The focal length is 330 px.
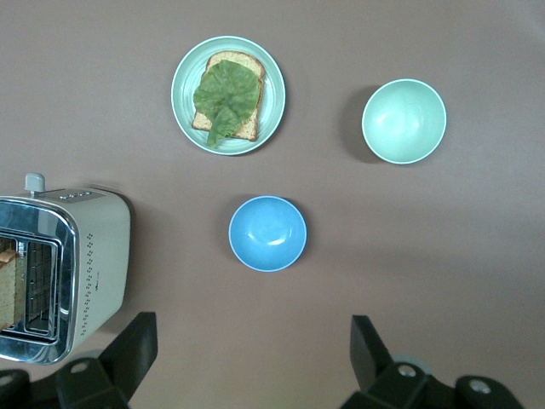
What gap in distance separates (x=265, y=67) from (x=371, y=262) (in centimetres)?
40.1

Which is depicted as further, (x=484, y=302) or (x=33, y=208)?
(x=484, y=302)

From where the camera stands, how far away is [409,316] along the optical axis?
63.3cm

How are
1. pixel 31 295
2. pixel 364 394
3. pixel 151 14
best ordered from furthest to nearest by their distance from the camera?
pixel 151 14, pixel 31 295, pixel 364 394

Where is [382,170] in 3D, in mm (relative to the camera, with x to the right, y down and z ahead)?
(195, -68, 597)

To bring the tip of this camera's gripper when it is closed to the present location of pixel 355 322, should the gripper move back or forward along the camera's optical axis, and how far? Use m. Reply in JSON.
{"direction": "back", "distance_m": 0.025}

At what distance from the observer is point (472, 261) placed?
1.998 ft

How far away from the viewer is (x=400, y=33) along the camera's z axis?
1.836ft

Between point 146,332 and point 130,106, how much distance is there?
1.847ft

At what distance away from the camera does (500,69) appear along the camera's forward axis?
56.0cm

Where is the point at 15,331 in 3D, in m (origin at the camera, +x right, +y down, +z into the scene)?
(-0.387, 0.183, 0.488)

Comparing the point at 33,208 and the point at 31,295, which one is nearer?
the point at 33,208

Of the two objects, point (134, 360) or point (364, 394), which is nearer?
point (364, 394)

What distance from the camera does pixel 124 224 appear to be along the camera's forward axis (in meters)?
0.597

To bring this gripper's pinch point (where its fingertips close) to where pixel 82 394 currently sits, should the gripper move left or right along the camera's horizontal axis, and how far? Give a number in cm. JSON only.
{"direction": "left", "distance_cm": 4.2}

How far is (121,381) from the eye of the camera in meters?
0.118

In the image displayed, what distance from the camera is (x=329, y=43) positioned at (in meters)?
0.568

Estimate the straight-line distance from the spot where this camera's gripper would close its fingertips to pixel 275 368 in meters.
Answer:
0.567

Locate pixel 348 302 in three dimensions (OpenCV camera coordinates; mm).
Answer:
(142, 183, 637)

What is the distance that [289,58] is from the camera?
1.888 ft

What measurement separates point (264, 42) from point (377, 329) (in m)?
0.574

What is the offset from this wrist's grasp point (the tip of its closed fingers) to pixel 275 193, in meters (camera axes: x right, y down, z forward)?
(0.011, -0.089, 0.452)

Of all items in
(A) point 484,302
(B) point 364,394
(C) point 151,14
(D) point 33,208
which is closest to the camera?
(B) point 364,394

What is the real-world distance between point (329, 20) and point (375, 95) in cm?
15.8

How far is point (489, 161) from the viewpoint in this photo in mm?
583

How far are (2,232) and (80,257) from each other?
4.16 inches

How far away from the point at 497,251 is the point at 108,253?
0.690 m
